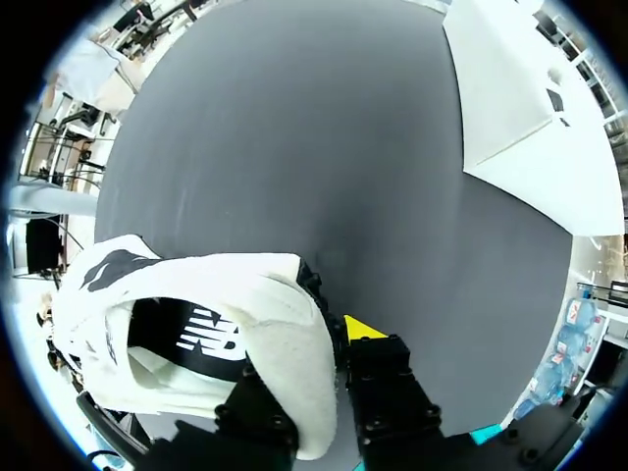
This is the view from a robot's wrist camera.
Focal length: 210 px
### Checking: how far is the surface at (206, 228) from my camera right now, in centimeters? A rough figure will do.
21 cm

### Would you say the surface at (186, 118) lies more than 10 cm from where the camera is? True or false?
true

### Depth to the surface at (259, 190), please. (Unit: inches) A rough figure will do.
8 in

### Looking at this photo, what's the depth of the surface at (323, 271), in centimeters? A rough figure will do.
20 cm

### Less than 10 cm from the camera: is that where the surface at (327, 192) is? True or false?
false

